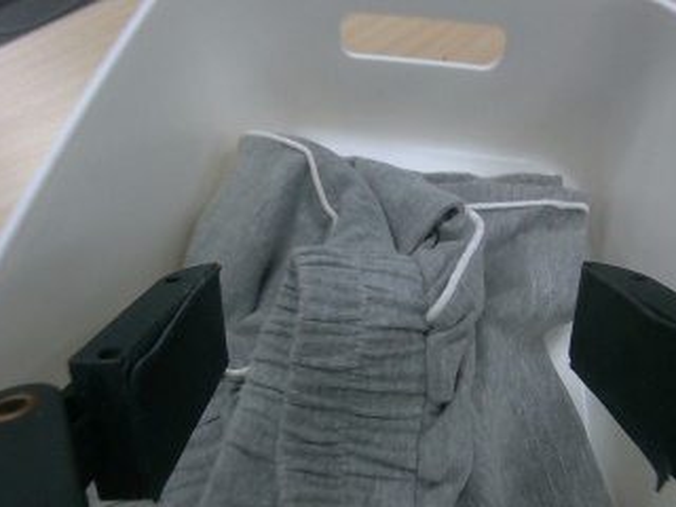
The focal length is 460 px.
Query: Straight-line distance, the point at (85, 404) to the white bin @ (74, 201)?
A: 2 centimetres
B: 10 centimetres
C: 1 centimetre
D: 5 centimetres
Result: B: 10 centimetres
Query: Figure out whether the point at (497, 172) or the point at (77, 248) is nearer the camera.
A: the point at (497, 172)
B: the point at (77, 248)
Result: B: the point at (77, 248)
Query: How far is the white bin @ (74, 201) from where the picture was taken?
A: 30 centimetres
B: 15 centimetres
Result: B: 15 centimetres
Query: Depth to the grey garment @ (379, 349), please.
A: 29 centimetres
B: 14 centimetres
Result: B: 14 centimetres
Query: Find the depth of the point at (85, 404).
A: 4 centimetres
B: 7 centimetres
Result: B: 7 centimetres
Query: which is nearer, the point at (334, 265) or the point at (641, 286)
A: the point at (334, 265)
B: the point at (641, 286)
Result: B: the point at (641, 286)
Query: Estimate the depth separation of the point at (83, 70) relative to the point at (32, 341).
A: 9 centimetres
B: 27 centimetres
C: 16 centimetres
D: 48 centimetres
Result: C: 16 centimetres
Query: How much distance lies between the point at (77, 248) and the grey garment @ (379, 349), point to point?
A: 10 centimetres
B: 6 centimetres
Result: A: 10 centimetres
